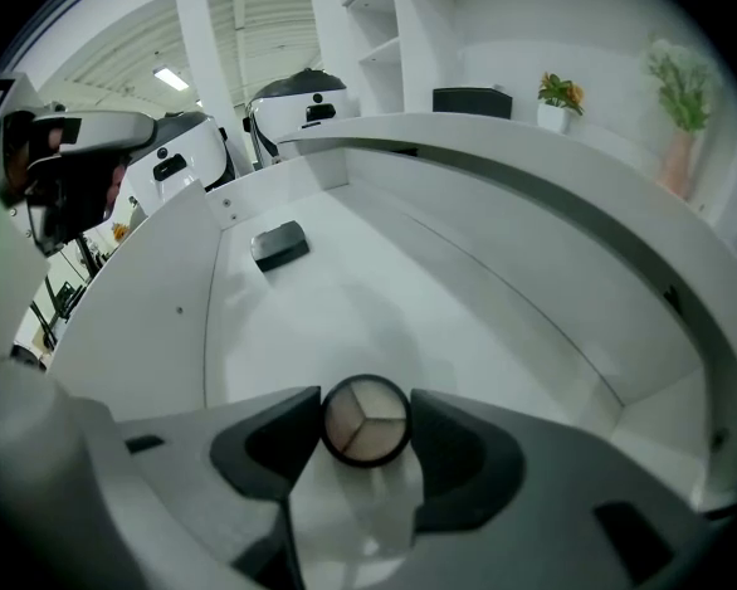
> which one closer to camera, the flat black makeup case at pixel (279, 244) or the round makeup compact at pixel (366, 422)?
the round makeup compact
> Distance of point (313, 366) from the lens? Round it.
13 cm
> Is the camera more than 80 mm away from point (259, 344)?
yes
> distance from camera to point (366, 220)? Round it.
26 cm
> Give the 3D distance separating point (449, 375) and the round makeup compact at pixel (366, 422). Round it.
6 cm
